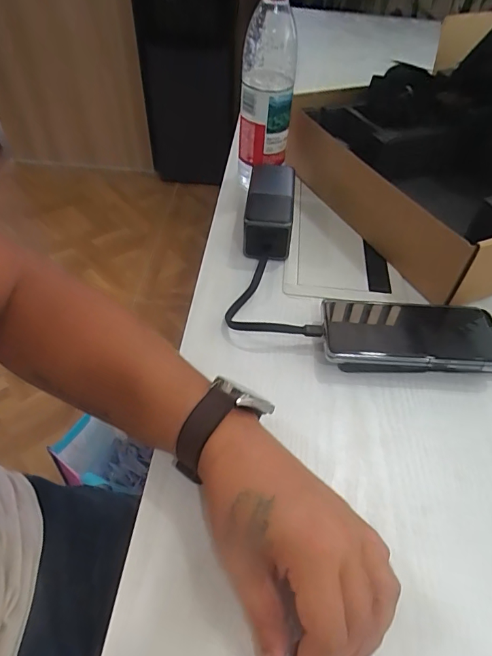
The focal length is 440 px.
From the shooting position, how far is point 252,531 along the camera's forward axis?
24.7 centimetres

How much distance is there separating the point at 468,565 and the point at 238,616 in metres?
0.162

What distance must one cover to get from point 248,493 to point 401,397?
19.1cm

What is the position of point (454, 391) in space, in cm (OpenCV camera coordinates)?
(19.1, 5.8, 39.4)

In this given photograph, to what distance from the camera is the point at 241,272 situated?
479mm

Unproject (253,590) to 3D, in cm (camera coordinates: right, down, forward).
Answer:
(0.5, 15.1, 24.2)

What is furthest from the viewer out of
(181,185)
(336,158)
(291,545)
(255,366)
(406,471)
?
(181,185)

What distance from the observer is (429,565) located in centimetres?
28.8

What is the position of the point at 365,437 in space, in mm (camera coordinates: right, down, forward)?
(97, 90, 349)

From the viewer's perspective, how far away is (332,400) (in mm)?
368

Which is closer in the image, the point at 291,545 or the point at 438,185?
the point at 291,545

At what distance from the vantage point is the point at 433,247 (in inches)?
17.81

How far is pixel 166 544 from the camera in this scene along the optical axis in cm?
29.4

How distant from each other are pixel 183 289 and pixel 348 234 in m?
1.001

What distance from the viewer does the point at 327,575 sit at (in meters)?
0.223

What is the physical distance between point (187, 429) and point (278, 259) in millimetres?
259

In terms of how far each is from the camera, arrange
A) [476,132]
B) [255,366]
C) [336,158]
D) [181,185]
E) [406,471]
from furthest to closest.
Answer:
[181,185]
[476,132]
[336,158]
[255,366]
[406,471]

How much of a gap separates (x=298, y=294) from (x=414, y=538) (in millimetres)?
254

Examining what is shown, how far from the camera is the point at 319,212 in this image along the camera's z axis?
56.0 centimetres

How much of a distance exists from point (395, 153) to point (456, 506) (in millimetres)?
468

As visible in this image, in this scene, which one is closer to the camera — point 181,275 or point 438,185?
point 438,185

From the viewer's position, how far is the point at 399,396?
0.384 meters

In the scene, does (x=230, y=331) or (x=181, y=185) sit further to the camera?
(x=181, y=185)
